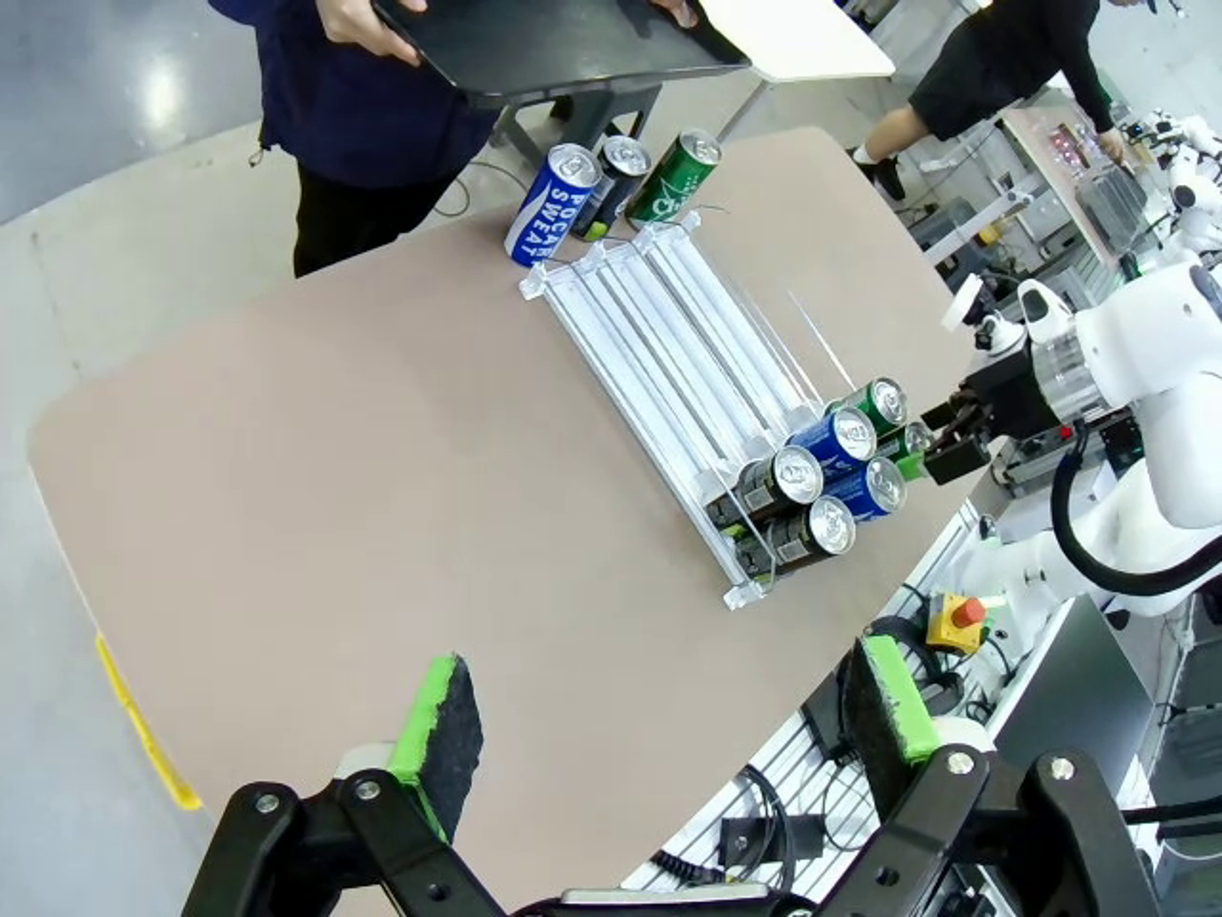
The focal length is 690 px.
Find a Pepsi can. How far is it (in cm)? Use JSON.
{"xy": [569, 172], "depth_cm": 57.0}
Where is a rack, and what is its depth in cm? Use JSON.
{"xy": [711, 390], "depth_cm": 71.4}
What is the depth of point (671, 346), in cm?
71.1
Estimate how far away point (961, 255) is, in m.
2.305
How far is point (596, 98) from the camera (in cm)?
155.9
